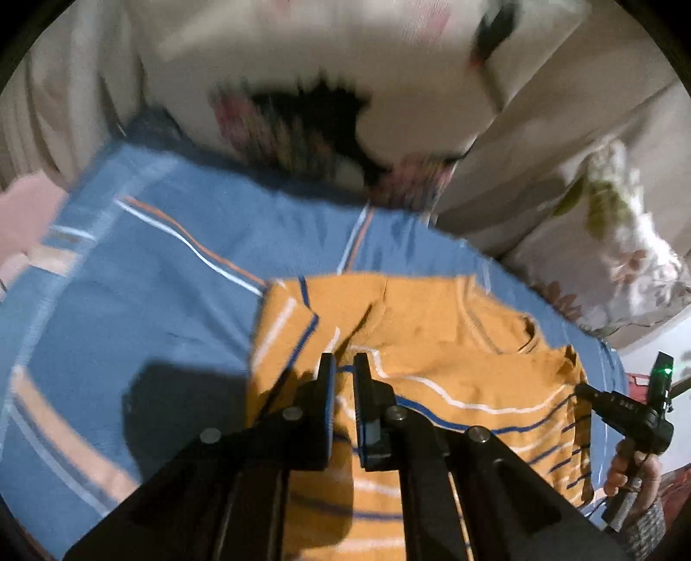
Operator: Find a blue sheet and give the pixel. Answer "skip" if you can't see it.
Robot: (151,280)
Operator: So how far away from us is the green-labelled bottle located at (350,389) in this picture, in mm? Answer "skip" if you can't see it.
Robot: skip
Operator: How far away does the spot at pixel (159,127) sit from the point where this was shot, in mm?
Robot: The spot at pixel (159,127) lies at roughly 202 mm from the camera.
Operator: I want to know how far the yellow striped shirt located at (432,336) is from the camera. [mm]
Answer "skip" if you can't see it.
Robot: The camera is separated from the yellow striped shirt located at (432,336) by 205 mm.
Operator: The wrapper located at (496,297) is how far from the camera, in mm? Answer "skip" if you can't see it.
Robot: skip
